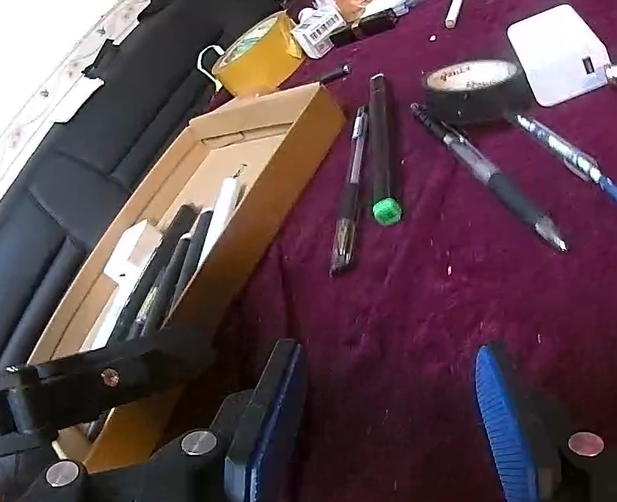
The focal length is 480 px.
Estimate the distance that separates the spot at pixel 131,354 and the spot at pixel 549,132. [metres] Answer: The distance is about 0.206 meters.
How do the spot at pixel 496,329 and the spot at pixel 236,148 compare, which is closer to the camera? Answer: The spot at pixel 496,329 is closer to the camera.
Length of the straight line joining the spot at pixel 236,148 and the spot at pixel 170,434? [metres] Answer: Around 0.280 meters, point to point.
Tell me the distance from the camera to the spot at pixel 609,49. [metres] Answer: Looks like 0.218 meters.
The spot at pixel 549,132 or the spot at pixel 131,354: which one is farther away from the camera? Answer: That would be the spot at pixel 549,132.
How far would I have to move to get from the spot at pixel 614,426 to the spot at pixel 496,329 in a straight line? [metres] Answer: About 0.063 meters apart.
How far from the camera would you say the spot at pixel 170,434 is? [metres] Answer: 0.253 meters from the camera.
